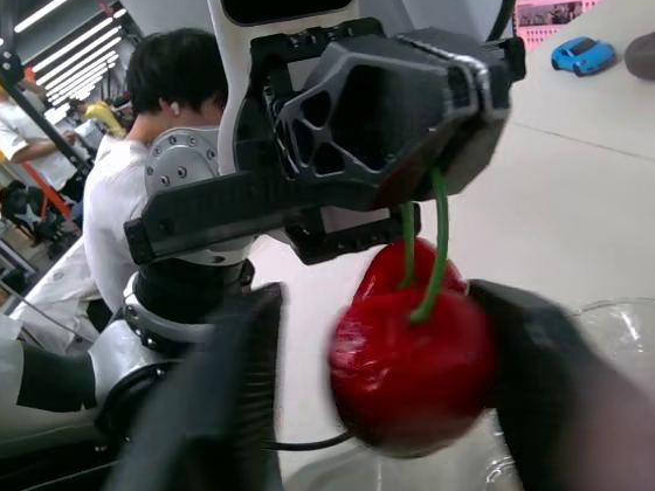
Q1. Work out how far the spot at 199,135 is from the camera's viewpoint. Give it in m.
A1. 0.227 metres

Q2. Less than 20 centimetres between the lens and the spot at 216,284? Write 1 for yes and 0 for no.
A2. 0

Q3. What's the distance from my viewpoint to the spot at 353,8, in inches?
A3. 5.6 inches

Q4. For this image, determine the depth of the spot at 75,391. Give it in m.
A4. 0.270 metres

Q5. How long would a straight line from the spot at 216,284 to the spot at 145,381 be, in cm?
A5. 6.9 centimetres

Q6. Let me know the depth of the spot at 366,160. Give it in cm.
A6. 7.6 centimetres

